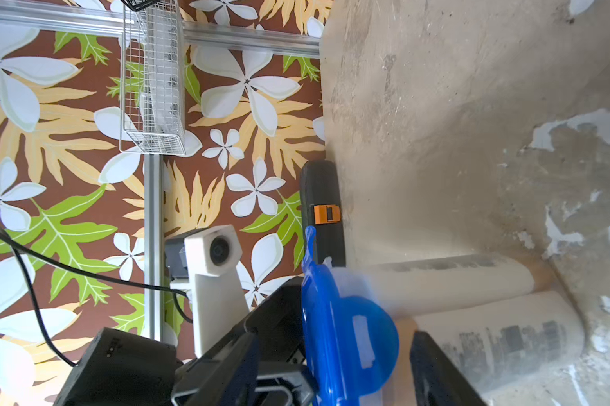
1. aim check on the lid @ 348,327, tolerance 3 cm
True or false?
True
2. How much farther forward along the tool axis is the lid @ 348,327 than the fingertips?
The approach-axis offset between the TCP and the lid @ 348,327 is 1.5 cm.
